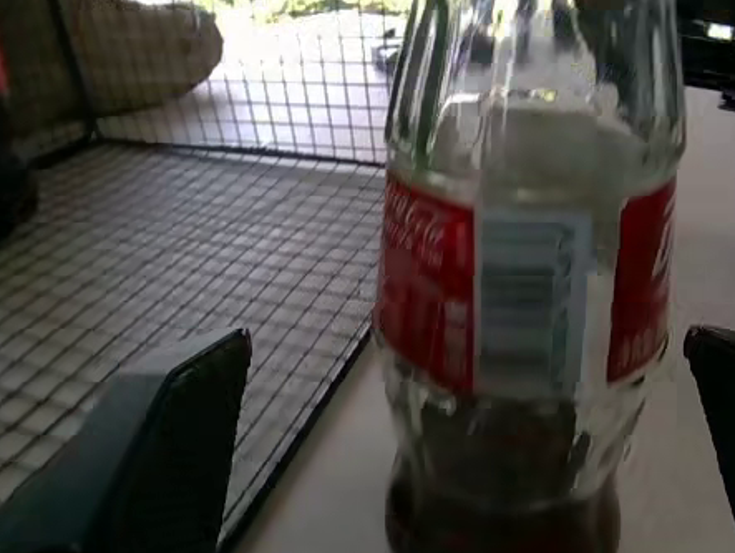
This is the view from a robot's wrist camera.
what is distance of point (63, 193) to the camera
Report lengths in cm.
37.9 centimetres
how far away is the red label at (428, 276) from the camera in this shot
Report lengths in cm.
10.9 centimetres
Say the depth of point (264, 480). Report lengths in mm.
186 millimetres
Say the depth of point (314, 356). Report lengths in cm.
23.5 centimetres
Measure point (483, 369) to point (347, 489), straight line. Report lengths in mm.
88 millimetres
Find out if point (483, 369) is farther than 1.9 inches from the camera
yes
